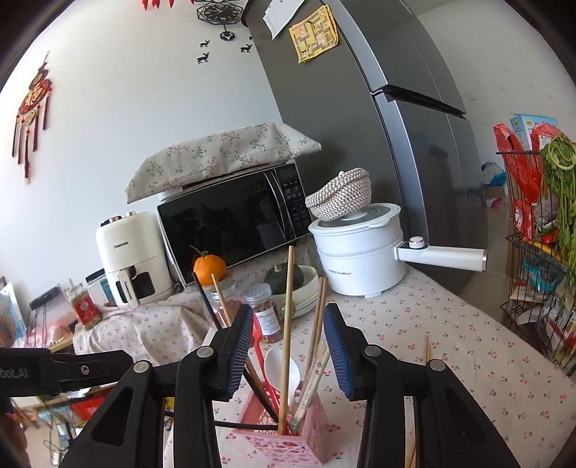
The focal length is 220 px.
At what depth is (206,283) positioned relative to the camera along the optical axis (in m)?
0.495

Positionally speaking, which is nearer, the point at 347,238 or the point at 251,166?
the point at 347,238

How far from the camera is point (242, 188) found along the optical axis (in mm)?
608

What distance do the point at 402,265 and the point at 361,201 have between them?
181mm

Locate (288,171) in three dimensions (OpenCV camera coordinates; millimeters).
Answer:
(-3, -254, 661)

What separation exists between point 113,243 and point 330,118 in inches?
32.25

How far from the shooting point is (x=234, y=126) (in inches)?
33.86

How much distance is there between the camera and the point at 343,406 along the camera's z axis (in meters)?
0.248

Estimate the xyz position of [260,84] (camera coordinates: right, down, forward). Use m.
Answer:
(-0.145, -0.838, 0.861)

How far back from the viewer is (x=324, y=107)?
2.187 feet

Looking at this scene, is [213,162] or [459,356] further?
[213,162]

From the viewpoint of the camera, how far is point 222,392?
2.46 inches

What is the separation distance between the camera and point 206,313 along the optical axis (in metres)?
0.632

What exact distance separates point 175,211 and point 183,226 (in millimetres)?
46

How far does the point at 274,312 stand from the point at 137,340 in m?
0.455

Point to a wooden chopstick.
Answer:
[287,317]

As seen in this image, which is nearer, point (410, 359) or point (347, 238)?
point (410, 359)

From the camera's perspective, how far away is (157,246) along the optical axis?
2.006ft

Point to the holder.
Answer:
[288, 448]
